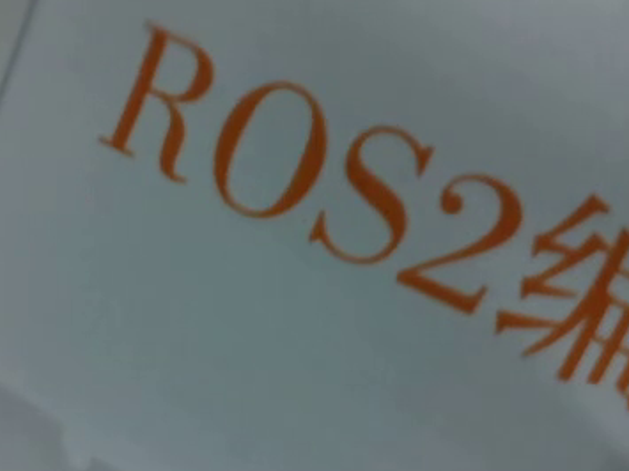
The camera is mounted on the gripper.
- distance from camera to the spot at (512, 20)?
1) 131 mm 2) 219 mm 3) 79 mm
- 1
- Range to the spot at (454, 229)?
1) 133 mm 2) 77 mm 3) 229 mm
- 1
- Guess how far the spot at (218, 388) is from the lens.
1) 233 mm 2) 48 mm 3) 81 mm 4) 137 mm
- 4
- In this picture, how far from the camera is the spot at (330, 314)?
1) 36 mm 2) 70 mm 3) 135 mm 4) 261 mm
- 3
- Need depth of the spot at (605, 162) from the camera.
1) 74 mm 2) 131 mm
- 2
